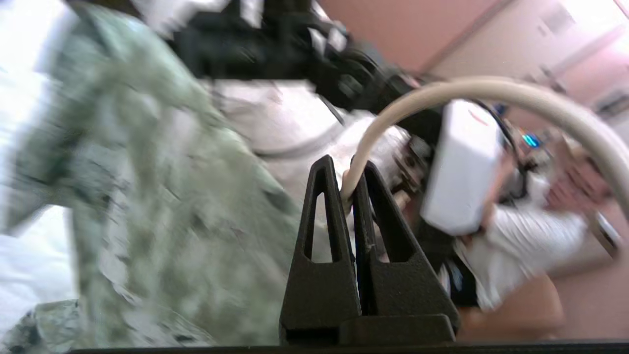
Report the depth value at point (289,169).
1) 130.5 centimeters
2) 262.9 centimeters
1)
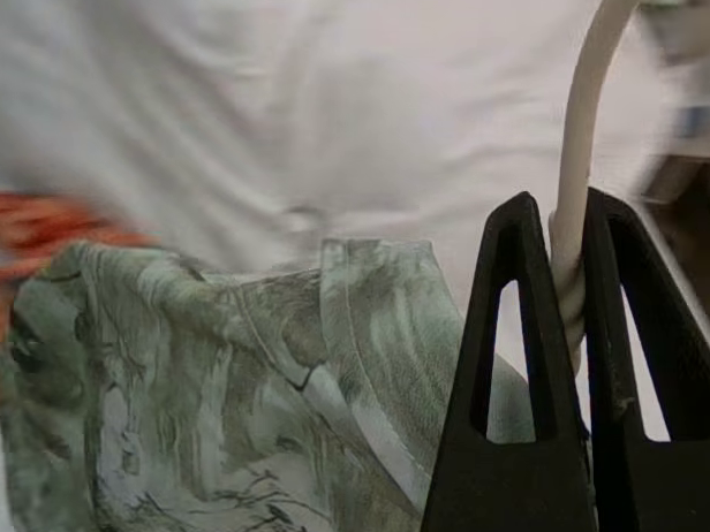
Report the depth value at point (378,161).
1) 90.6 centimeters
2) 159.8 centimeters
1)
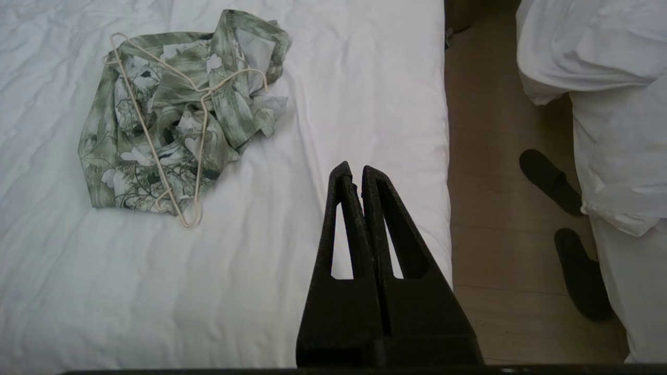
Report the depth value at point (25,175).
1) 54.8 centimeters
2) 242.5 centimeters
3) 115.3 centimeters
1)
